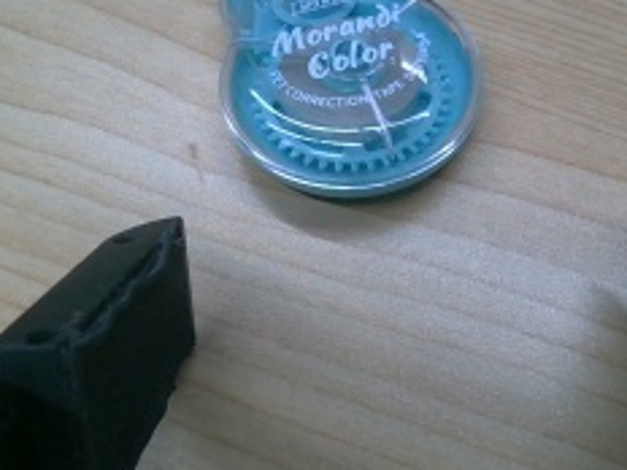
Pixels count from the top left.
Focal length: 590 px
### I want to know how far the correction tape dispenser located at [349, 71] is from the camera. Give it in m.
That's 0.109 m.

### I want to know how far the spot at pixel [187, 160] is from the camera. Give it in m.
That's 0.122 m.

### I want to know how far the spot at pixel [358, 147] is from the camera. Give it in m.
That's 0.110 m.

### I want to know how far the spot at pixel [460, 465] is from the camera. Give it in m.
That's 0.093 m.

### I want to know how far the spot at pixel [322, 155] is from the camera. Give it in m.
That's 0.110 m.

### I want to know how far the spot at pixel [122, 455] is from the camera. Give it in m.
That's 0.069 m.

